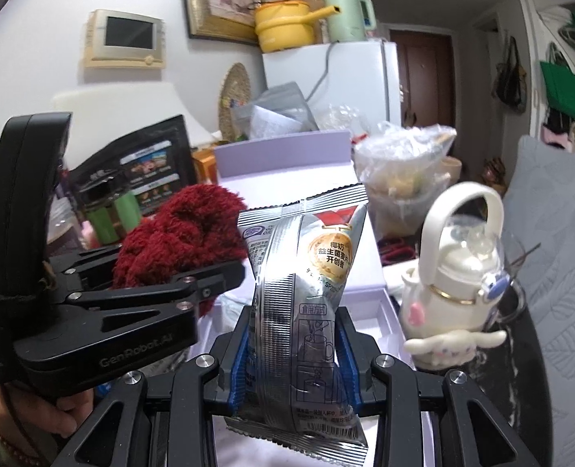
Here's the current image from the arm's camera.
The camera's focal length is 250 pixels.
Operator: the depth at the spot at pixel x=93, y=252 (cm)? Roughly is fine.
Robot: 14
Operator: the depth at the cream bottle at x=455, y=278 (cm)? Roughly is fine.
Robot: 16
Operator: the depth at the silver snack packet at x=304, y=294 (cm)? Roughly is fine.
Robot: 8
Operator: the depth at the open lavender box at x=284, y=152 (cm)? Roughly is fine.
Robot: 39
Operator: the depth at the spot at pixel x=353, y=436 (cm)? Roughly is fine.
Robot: 8
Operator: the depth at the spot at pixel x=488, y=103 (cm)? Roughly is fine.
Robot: 175
